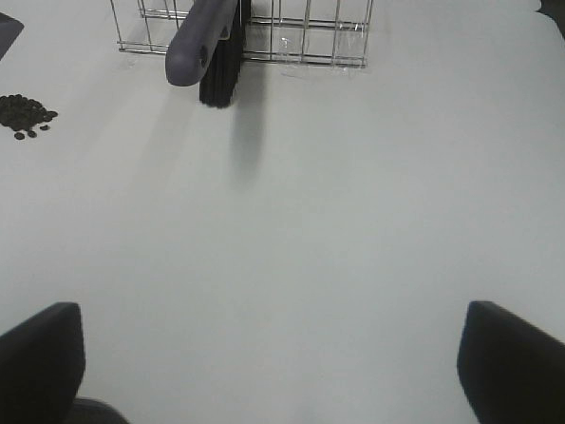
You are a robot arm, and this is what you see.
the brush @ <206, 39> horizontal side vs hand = left
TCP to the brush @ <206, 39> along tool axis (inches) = 11.5
